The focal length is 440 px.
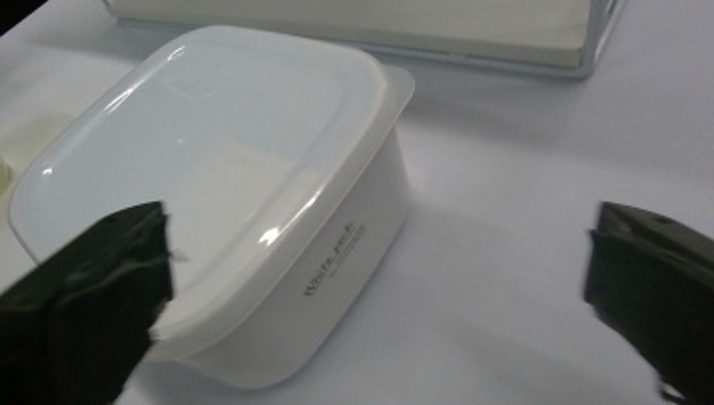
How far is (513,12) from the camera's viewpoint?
0.208m

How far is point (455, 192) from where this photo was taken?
0.180 m

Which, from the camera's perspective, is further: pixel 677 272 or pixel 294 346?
pixel 294 346

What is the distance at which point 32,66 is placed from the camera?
38.2cm

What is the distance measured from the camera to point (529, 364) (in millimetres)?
137

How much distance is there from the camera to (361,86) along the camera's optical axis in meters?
0.134

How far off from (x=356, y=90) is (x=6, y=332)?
0.105 metres

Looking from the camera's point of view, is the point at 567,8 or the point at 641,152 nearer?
the point at 641,152

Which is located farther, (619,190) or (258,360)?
(619,190)

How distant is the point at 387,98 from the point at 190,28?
0.869 ft

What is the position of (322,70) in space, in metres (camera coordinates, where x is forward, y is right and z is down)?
(0.144, -0.012, -0.044)

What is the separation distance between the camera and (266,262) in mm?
107

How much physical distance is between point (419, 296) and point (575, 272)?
53mm

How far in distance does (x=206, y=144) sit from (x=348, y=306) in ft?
0.244

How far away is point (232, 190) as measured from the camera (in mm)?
124

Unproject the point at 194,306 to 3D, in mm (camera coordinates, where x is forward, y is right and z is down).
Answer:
(102, -39, 25)

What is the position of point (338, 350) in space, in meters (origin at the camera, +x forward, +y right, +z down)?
(0.156, -0.007, 0.053)

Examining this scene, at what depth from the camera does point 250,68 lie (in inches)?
6.19

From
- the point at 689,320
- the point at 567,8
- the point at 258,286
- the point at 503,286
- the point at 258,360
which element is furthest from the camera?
the point at 567,8

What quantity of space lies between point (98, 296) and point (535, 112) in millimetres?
181

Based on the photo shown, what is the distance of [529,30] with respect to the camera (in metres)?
0.198

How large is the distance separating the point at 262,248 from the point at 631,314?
0.078 meters

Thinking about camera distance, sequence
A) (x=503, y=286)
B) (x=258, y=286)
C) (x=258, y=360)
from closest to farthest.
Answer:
(x=258, y=286)
(x=258, y=360)
(x=503, y=286)
